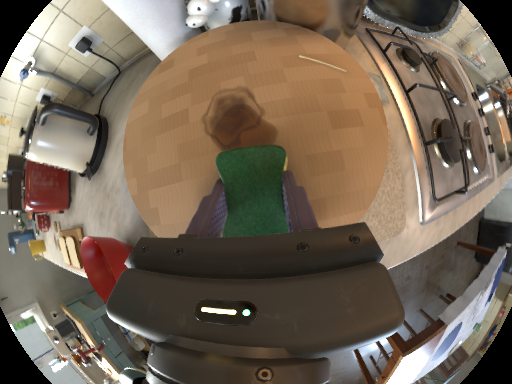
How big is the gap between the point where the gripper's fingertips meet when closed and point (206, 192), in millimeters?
59

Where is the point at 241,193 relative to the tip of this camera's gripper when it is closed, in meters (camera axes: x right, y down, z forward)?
(-0.011, 0.009, -0.017)

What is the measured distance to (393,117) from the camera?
220 mm

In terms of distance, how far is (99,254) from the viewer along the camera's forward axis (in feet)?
0.773

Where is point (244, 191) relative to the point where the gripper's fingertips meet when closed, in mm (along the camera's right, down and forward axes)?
(-9, 7, -17)

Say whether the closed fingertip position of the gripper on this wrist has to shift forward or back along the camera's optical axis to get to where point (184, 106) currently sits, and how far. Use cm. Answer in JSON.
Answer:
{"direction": "forward", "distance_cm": 2.9}

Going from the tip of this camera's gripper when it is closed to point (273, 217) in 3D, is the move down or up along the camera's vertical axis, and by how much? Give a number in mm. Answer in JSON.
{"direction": "down", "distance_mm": 28}

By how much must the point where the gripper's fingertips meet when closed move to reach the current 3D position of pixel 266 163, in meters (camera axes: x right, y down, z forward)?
(0.009, -0.015, -0.021)

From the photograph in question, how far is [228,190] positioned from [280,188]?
0.041 metres

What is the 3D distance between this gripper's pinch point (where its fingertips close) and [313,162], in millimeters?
64

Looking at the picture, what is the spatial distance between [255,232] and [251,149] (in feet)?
0.223

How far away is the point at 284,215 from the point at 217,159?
71mm

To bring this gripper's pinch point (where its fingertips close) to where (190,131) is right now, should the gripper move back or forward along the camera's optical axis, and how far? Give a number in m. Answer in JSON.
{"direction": "forward", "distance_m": 0.028}

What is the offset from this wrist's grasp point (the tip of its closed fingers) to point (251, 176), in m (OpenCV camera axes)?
(-0.003, -0.005, -0.018)

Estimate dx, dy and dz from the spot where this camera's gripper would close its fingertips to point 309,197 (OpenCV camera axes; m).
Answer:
(0.054, 0.013, 0.012)

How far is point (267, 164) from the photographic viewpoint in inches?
5.16

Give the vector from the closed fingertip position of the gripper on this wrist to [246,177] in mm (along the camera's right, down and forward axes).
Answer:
(-7, -4, -18)

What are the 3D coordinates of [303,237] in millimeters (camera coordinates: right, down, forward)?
(18, 17, 62)

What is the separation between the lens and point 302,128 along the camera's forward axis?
0.165 metres

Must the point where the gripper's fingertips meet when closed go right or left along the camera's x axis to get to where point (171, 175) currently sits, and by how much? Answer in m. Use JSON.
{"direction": "left", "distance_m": 0.100}
